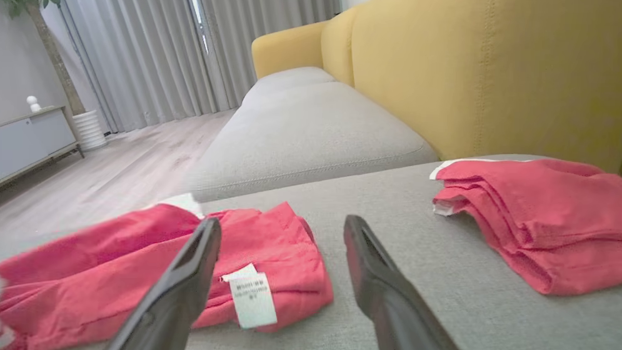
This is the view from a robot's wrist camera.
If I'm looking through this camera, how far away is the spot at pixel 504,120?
~56 centimeters
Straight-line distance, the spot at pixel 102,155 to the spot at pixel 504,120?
~300 centimeters
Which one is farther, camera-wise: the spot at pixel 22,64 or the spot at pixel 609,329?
the spot at pixel 22,64
